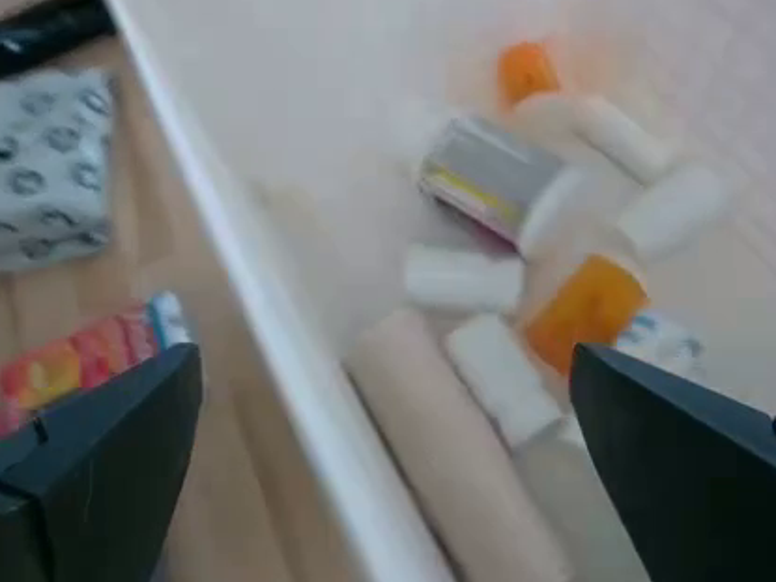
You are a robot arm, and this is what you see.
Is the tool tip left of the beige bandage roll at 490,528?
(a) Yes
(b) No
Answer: (a) Yes
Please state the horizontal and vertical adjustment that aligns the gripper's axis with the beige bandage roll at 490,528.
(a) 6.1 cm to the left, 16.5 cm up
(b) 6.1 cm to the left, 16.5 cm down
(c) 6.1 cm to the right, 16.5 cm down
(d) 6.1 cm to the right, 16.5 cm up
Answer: (c) 6.1 cm to the right, 16.5 cm down
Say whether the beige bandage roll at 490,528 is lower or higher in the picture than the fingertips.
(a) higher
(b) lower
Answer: (b) lower
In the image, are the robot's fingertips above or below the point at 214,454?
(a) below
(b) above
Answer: (b) above
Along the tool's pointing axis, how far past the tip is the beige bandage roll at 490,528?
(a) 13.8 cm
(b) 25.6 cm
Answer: (a) 13.8 cm
